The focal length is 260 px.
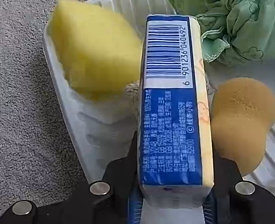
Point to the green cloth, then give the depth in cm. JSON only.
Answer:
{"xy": [239, 19], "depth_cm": 14.0}

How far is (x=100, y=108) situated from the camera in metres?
0.162

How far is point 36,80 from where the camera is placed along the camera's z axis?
0.192 meters

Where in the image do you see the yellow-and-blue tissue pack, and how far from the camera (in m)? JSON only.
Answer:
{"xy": [175, 107], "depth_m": 0.086}

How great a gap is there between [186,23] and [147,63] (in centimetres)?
2.8

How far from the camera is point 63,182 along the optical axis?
0.150m

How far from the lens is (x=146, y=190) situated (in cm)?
8.4

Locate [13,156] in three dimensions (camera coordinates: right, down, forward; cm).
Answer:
(-8.5, 3.3, 16.1)

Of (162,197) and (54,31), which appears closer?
(162,197)

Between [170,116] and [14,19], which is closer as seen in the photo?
[170,116]

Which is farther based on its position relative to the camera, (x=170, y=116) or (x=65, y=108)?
(x=65, y=108)

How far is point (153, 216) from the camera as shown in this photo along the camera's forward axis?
127 millimetres

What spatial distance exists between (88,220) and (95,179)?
4.8 cm

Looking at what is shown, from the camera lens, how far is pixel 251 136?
0.120 metres

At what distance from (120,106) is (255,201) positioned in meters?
0.111

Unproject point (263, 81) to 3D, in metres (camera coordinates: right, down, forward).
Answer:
(0.092, -0.021, 0.171)

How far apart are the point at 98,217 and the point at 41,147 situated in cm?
10.2

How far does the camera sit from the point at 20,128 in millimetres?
173

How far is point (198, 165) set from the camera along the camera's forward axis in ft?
0.253
